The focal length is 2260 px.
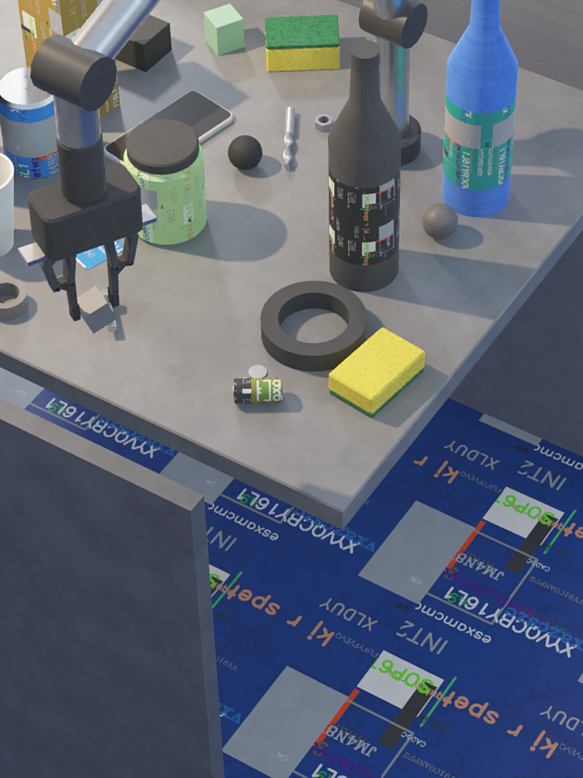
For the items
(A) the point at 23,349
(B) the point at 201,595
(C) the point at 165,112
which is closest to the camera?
(B) the point at 201,595

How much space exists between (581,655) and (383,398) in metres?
0.809

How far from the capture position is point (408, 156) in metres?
2.582

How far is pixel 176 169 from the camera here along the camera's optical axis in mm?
2431

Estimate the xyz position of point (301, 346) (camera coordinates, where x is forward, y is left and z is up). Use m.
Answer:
(2.363, -0.011, 0.044)

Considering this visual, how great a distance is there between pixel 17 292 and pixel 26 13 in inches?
13.68

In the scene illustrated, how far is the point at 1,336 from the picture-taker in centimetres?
241.7

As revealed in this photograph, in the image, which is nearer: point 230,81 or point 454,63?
point 454,63

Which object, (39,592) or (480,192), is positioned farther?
(480,192)

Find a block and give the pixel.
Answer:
(95, 310)

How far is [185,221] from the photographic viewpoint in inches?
97.82

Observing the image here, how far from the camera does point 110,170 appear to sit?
212.2 centimetres

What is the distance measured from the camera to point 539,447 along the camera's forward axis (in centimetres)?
324.9

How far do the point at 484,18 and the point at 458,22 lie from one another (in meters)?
0.475

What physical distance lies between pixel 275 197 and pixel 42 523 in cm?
64.8

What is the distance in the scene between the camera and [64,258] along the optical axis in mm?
2151

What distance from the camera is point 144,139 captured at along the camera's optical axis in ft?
8.048

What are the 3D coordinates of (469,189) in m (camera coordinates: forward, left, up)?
(2.503, -0.197, 0.221)
